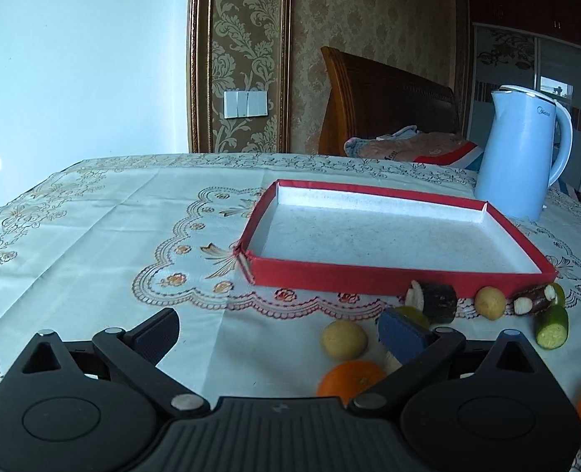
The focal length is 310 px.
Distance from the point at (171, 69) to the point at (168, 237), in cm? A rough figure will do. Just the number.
70

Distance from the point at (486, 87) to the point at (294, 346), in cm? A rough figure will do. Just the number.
396

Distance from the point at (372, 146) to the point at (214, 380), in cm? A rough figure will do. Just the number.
119

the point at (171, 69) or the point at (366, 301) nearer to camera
point at (366, 301)

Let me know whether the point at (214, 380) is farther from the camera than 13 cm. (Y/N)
Y

